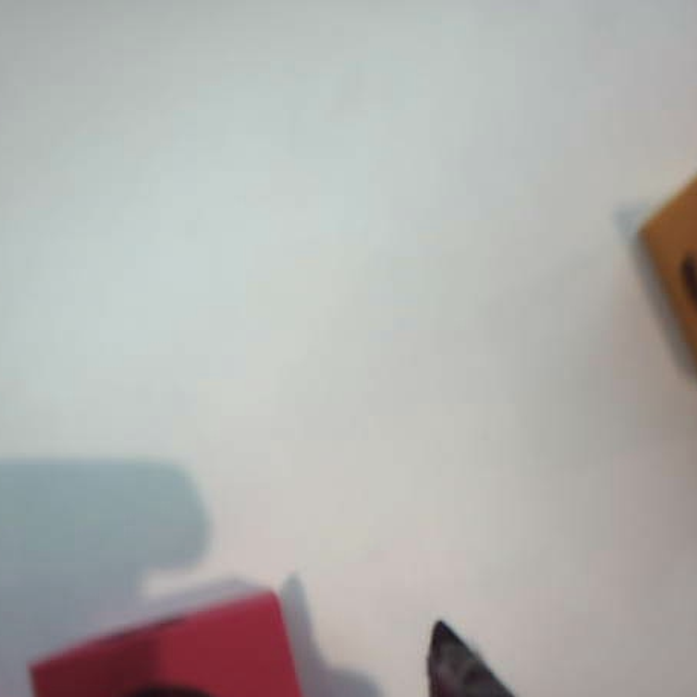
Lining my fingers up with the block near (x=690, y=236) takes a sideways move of 12.3cm right.
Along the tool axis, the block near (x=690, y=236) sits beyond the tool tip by 11.6cm.
